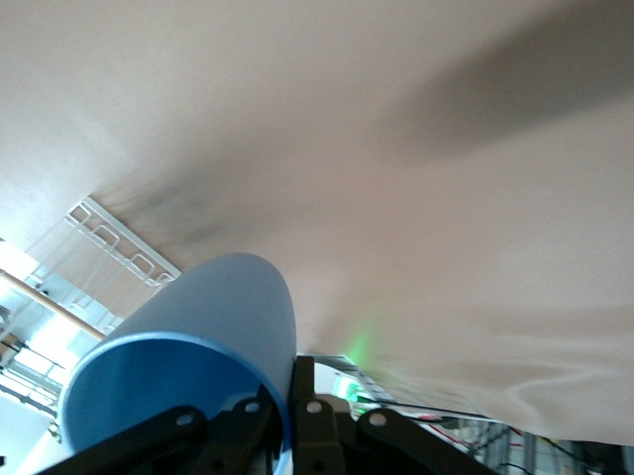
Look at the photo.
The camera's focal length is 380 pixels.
From the camera's viewpoint, the farther of the point at 579,296 and the point at 475,185 is the point at 579,296.
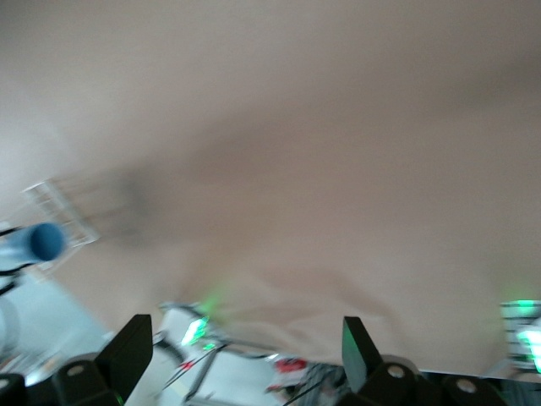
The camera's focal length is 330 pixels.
From the camera's viewpoint, the farther of the point at 501,190 and the point at 257,331 is the point at 257,331.
